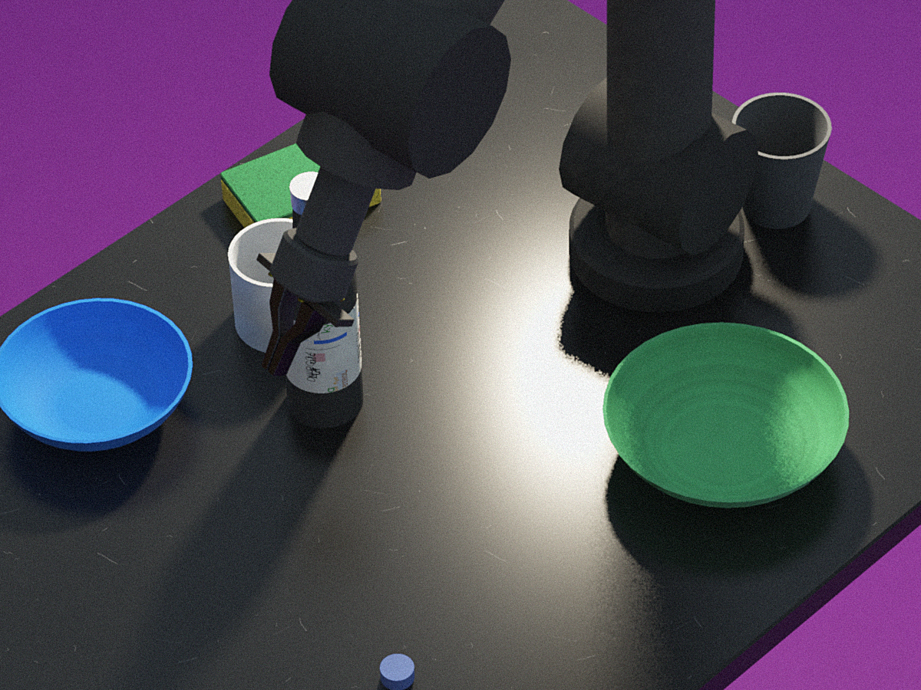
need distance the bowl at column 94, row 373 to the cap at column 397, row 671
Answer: 0.40 m.
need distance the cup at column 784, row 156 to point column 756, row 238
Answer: 0.09 m.
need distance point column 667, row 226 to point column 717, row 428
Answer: 0.16 m.
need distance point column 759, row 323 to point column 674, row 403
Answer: 0.12 m.
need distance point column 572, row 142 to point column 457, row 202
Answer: 0.17 m.
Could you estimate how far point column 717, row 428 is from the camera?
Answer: 2.51 m.
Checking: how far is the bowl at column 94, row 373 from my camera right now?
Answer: 2.56 m.
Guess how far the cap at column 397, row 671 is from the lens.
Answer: 2.34 m.
